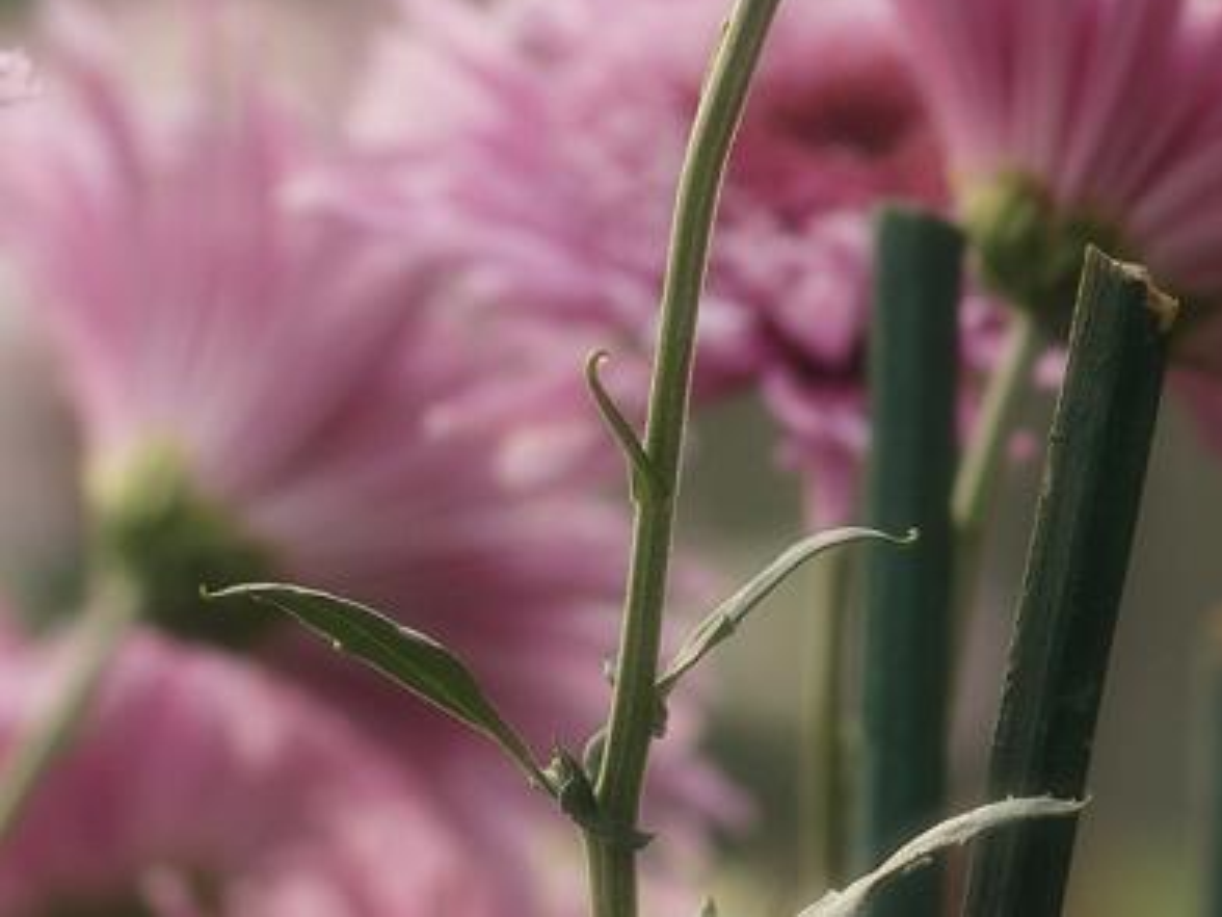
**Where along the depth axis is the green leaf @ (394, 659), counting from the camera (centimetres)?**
I'd say 33.9 cm.

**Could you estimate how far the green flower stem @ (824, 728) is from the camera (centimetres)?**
It's roughly 47.4 cm from the lens.

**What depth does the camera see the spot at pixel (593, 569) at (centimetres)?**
Roughly 59.3 cm from the viewpoint.

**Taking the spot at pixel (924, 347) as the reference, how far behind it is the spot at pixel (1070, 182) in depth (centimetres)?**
Approximately 6.2 cm.

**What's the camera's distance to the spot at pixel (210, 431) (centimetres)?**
About 58.0 cm.

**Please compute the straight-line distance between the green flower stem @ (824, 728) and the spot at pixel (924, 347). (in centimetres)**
~8.4 cm

